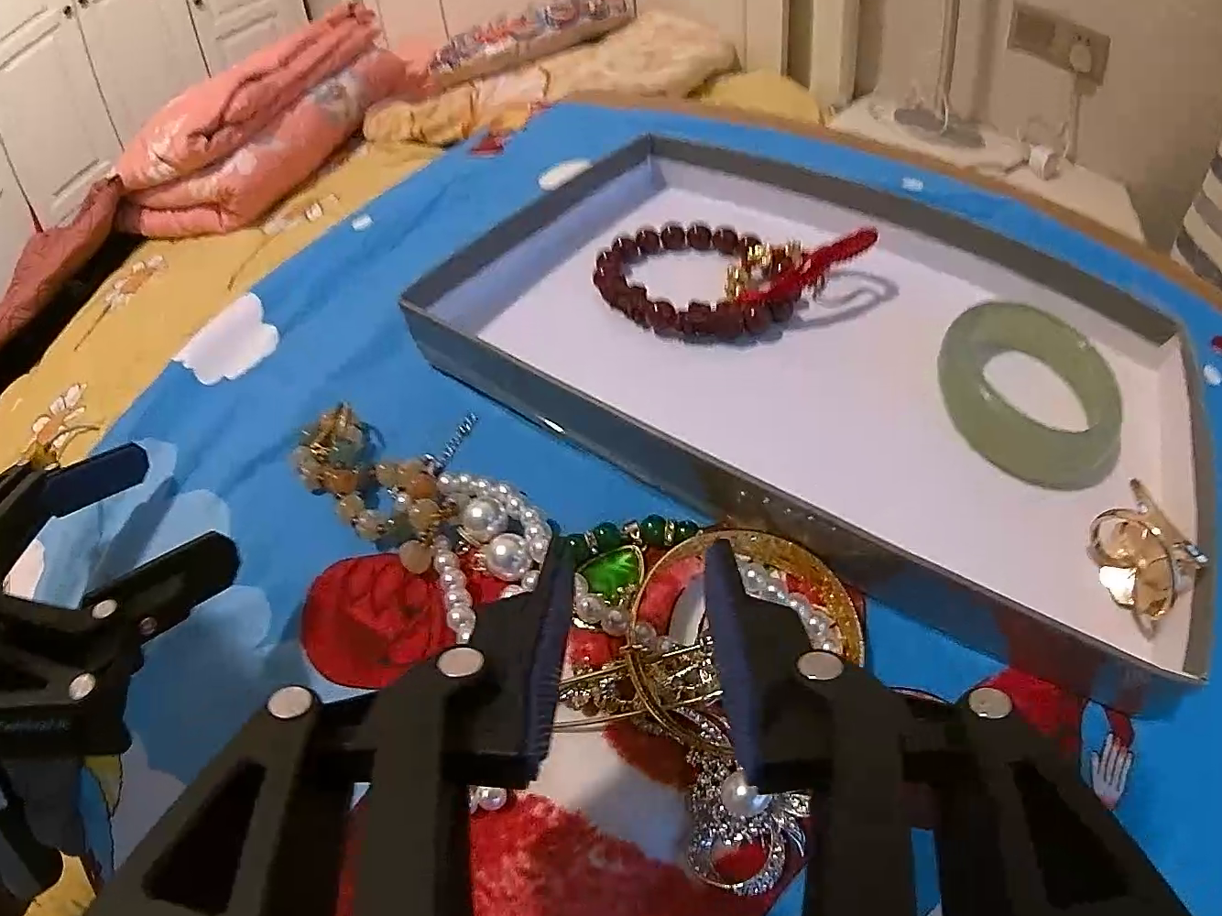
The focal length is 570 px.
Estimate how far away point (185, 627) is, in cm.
14.6
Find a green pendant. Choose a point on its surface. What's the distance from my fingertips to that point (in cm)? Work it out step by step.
Where the fingertips would meet: at (641, 575), depth: about 12.9 cm
Green pendant: at (614, 572), depth: about 15.2 cm
Forward = object depth - fingertip depth = 15.2 - 12.9 = 2.3 cm
Right of the fingertips: about -0.7 cm
Down from the fingertips: about 0.6 cm
Distance = sqrt(forward^2 + right^2 + down^2) = sqrt(2.3^2 + (-0.7)^2 + 0.6^2) = 2.5 cm
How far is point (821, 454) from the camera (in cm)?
17.3
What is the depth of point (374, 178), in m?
0.78
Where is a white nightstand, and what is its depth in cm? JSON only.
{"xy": [1077, 188], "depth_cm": 59.8}
